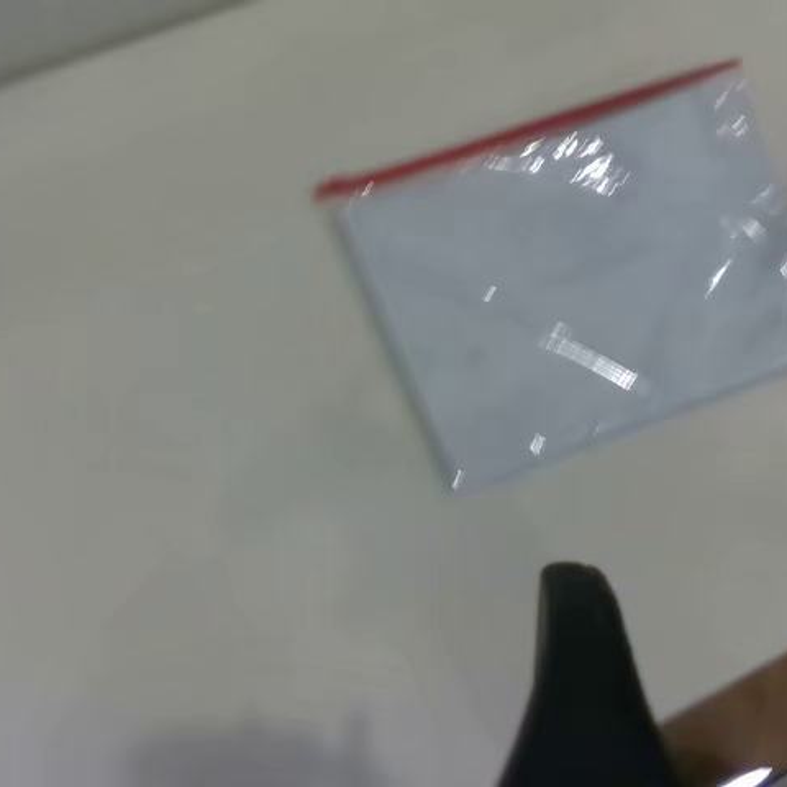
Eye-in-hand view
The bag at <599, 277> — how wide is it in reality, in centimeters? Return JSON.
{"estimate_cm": 24.8}
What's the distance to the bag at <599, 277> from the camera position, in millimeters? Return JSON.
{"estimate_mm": 550}
